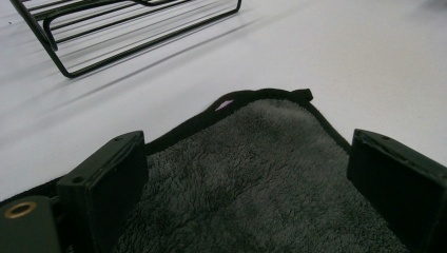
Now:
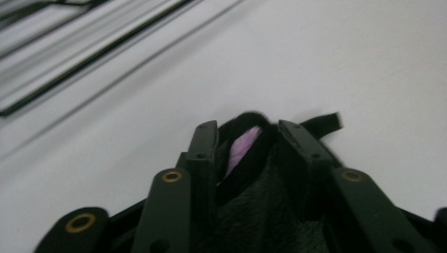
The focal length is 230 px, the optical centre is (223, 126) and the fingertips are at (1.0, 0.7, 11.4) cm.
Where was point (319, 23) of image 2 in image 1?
[299, 42]
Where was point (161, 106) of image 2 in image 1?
[184, 81]
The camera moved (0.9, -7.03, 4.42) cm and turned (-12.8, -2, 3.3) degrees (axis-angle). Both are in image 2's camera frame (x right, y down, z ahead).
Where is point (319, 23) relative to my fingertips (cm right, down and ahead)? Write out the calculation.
In image 1: (299, 42)
Lens distortion: small
Corrected for the turn = (299, 42) rotated by (12.8, 2, -3.3) degrees = (311, -30)
Shift in y = -30 - 23 = -53 px
Pixels from centre = -30 - 126 = -156 px
Depth = (focal length × move down - pixels from centre × move ahead) / shift = (230 × (-7.03) - (-156) × 4.42) / (-53) = (-1616.9 - (-689.52)) / (-53) = -927.38 / (-53) = 17.5 cm
Right of the camera = (x - centre x) × depth / focal length = (319 - 223) × 17.5 / 230 = 7.3 cm
Down from the camera = (y - centre y) × depth / focal length = (23 - 126) × 17.5 / 230 = -7.8 cm
Offset = (right, down, depth) - fingertips = (7.3, -7.8, 17.5) - (1.0, 0.7, 11.4) = (6.3, -8.5, 6.1) cm
Between the fingers? no
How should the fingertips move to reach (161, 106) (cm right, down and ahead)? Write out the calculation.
In image 1: (184, 81)
Lens distortion: small
Corrected for the turn = (184, 81) rotated by (12.8, 2, -3.3) degrees = (186, 27)
Shift in y = 27 - 106 = -79 px
Pixels from centre = 27 - 126 = -99 px
Depth = (focal length × move down - pixels from centre × move ahead) / shift = (230 × (-7.03) - (-99) × 4.42) / (-79) = (-1616.9 - (-437.58)) / (-79) = -1179.32 / (-79) = 14.9 cm
Right of the camera = (x - centre x) × depth / focal length = (161 - 223) × 14.9 / 230 = -4.0 cm
Down from the camera = (y - centre y) × depth / focal length = (106 - 126) × 14.9 / 230 = -1.3 cm
Offset = (right, down, depth) - fingertips = (-4.0, -1.3, 14.9) - (1.0, 0.7, 11.4) = (-5.0, -2.0, 3.5) cm
Between the fingers? no
